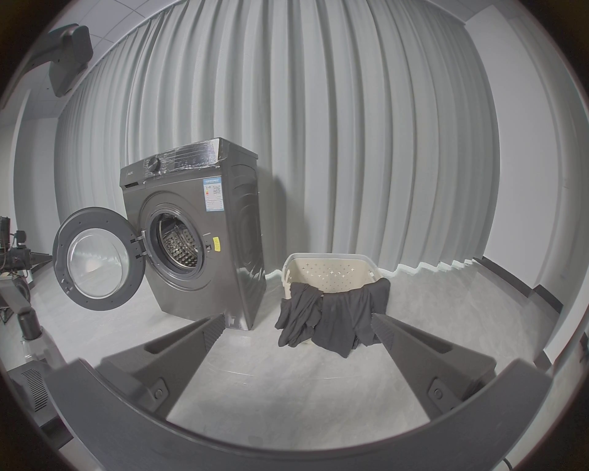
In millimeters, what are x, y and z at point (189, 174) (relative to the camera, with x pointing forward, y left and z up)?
(461, 358, 207)

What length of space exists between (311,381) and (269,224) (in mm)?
911

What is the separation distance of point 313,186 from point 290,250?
1.508 ft

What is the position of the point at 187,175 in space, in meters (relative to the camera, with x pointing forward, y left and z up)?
(0.462, 0.365, 0.206)

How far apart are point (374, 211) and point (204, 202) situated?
0.994m

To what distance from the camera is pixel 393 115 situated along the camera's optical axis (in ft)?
2.702

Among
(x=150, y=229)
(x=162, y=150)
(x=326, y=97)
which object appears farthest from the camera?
(x=162, y=150)

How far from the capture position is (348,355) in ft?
1.764

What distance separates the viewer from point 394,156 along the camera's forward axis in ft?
3.011

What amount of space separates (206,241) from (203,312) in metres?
0.406

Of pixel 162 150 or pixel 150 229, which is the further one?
pixel 162 150

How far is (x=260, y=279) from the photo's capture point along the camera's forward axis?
2.987ft

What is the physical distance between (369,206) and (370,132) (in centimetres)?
49.5

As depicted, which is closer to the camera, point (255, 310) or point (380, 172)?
point (255, 310)

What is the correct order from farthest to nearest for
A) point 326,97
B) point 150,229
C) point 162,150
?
point 162,150, point 326,97, point 150,229

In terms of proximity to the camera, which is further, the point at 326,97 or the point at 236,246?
the point at 326,97

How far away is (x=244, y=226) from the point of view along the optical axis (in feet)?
2.175

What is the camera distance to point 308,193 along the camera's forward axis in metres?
1.045

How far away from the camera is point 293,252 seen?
3.675 feet

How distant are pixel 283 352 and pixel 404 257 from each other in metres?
1.163

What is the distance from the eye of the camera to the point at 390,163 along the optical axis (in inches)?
35.86

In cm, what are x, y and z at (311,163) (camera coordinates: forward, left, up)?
(96.7, -10.7, 45.8)

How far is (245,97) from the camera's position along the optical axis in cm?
81.1
